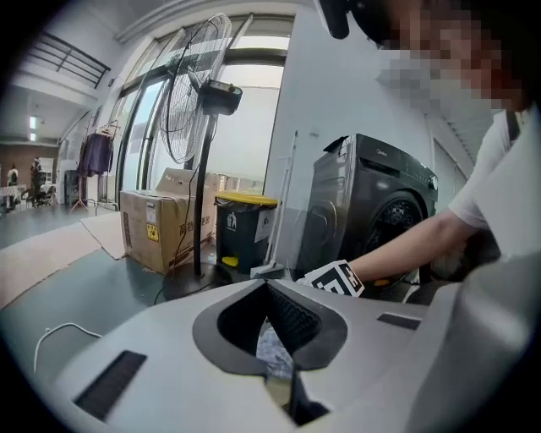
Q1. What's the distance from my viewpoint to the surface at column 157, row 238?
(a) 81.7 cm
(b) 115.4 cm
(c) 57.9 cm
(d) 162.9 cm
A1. c

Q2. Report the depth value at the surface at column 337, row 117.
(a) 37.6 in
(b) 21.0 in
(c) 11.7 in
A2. a

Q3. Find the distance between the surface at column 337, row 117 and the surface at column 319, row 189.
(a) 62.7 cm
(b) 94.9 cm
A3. b

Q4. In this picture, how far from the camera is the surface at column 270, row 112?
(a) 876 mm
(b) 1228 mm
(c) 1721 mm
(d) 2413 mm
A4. b

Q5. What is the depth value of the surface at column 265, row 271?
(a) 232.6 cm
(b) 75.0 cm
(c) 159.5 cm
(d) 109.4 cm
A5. b

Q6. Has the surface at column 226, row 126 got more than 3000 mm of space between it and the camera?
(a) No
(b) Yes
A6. a

